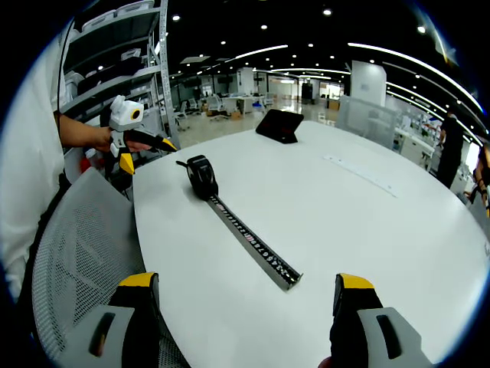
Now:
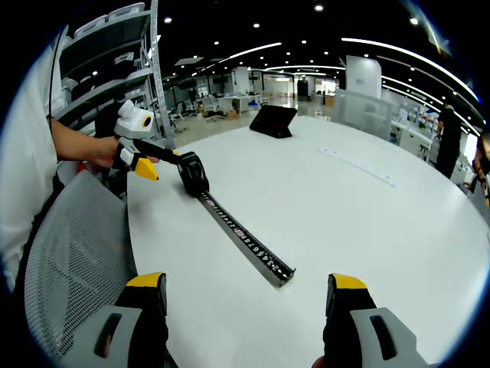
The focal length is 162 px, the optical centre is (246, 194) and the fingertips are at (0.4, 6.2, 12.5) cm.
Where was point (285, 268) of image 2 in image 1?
[293, 272]
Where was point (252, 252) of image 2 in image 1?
[262, 257]
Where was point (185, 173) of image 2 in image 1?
[195, 177]
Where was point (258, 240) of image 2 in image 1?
[267, 245]
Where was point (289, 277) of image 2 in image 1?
[296, 281]
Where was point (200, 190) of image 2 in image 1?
[209, 193]
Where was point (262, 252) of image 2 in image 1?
[271, 257]
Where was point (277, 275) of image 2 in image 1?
[285, 279]
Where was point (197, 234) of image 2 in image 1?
[206, 238]
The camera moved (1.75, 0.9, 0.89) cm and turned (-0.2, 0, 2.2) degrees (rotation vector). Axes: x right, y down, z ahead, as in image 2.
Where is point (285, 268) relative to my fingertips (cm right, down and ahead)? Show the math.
Match in image 1: (293, 272)
Lens distortion: too large to triangulate
Estimated depth ≈ 18.5 cm
Right of the camera ≈ 4.9 cm
Down from the camera ≈ 9.3 cm
From the fingertips = (right, down, depth) - fingertips = (4.9, 9.3, 18.5) - (0.4, 6.2, 12.5) = (4.5, 3.1, 6.0) cm
Between the fingers? no
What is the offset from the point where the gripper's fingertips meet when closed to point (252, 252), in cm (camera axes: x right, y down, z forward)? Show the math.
Match in image 1: (262, 257)
Lens distortion: too large to triangulate
Estimated depth ≈ 21.4 cm
Right of the camera ≈ 0.8 cm
Down from the camera ≈ 8.0 cm
From the fingertips = (right, down, depth) - fingertips = (0.8, 8.0, 21.4) - (0.4, 6.2, 12.5) = (0.4, 1.8, 8.9) cm
Between the fingers? no
